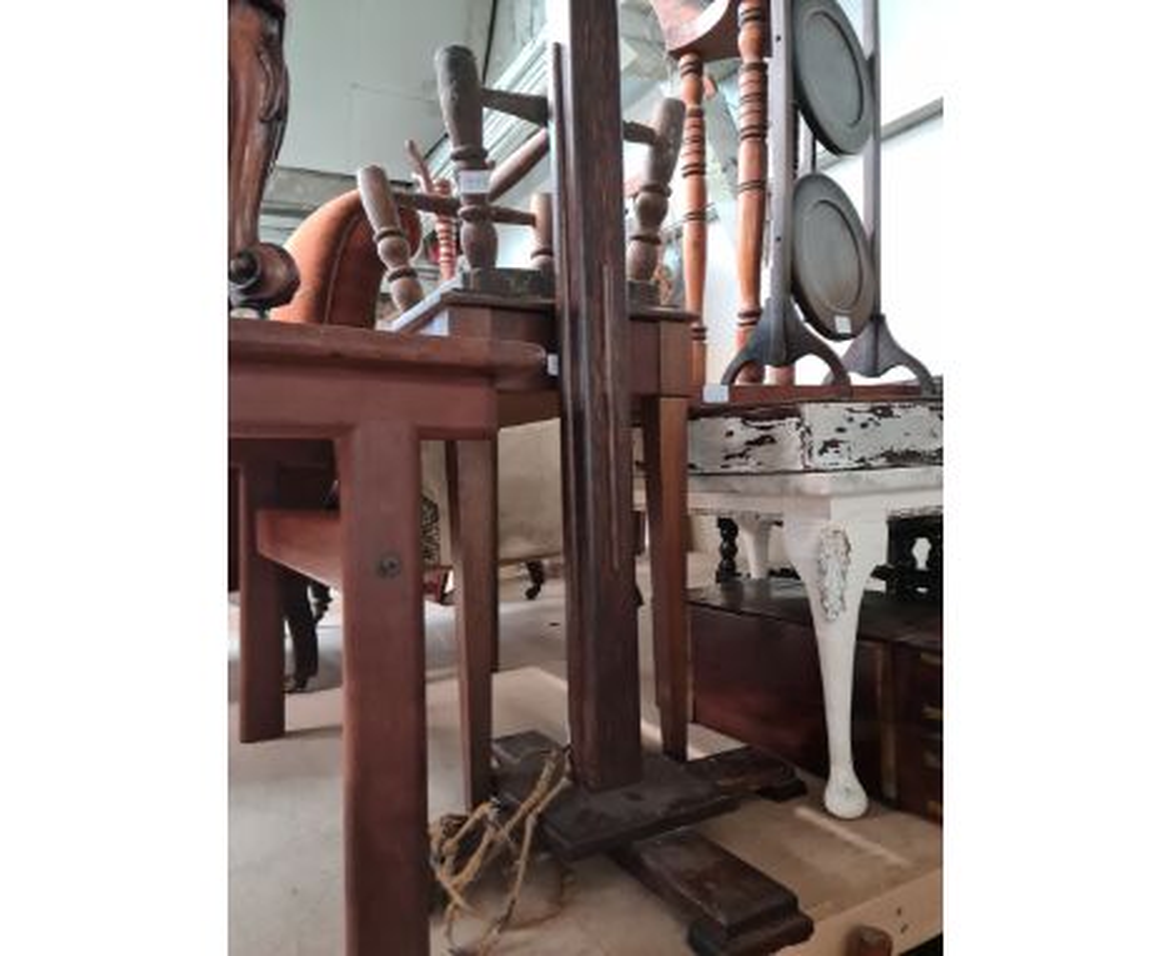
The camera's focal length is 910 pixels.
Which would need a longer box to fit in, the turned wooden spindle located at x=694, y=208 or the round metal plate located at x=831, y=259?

the turned wooden spindle

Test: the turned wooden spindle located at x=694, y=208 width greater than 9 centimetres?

no

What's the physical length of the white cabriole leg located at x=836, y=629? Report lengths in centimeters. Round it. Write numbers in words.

thirty-four centimetres

